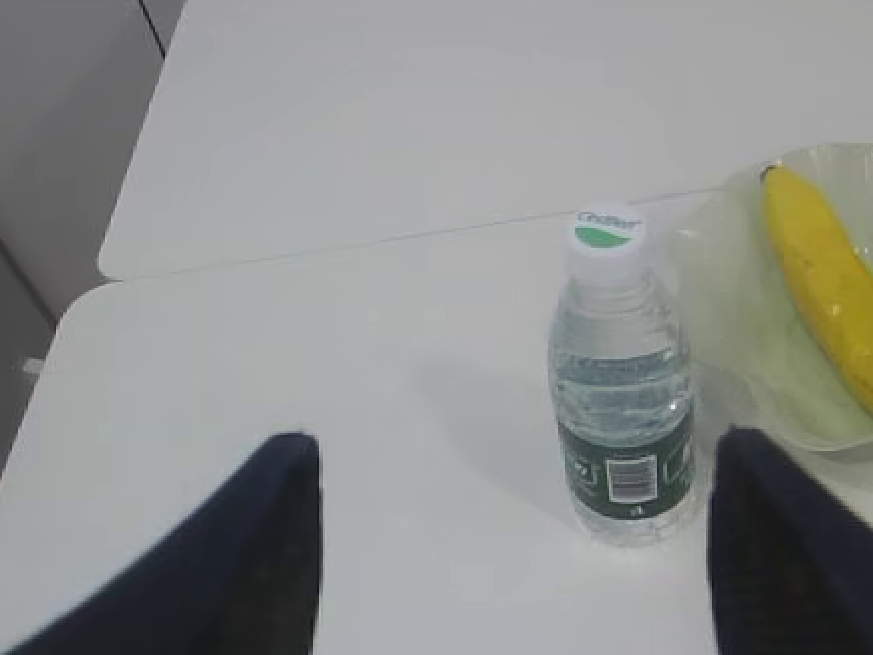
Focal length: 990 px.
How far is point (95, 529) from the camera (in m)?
0.51
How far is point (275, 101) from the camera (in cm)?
77.2
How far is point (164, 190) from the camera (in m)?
0.71
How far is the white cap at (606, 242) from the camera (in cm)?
35.4
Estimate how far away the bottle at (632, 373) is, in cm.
39.7
